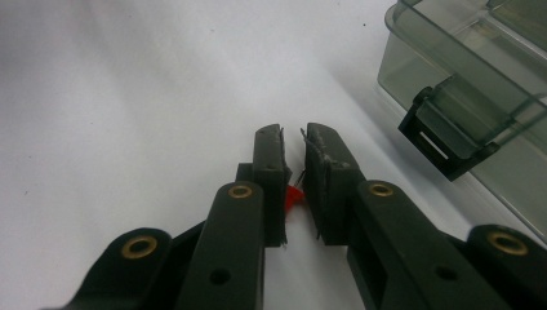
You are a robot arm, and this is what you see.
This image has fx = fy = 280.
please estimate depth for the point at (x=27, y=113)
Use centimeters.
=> 14.1 centimeters from the camera.
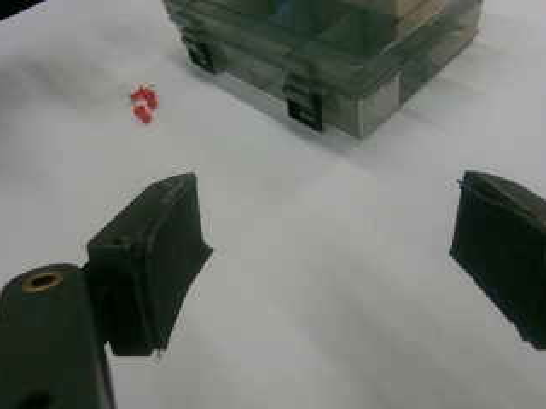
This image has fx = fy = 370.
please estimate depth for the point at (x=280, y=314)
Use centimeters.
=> 16.5 centimeters from the camera.
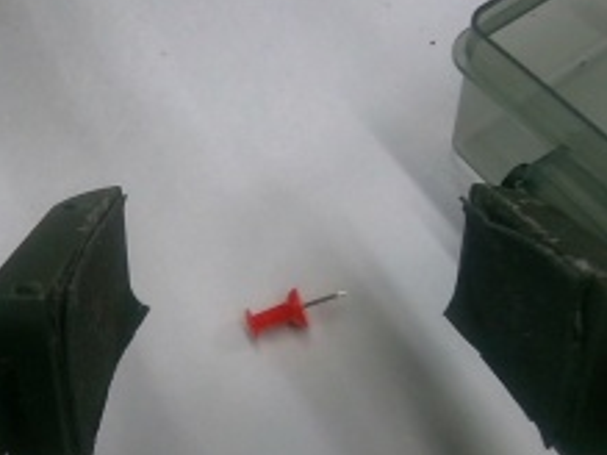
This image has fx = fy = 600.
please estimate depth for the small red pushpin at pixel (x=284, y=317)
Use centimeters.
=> 13.3 centimeters from the camera.
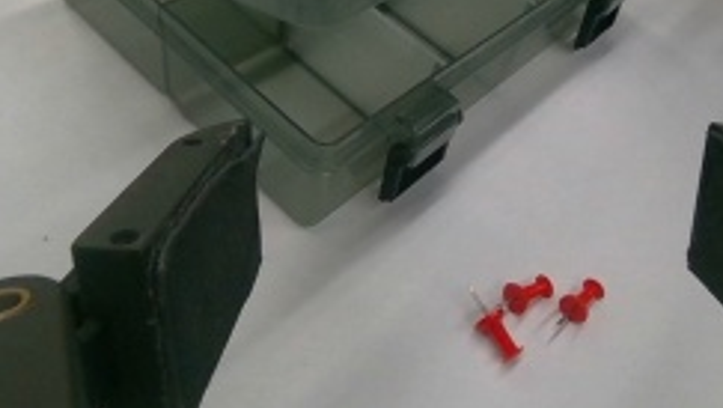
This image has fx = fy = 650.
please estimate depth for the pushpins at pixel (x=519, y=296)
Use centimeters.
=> 18.3 centimeters from the camera.
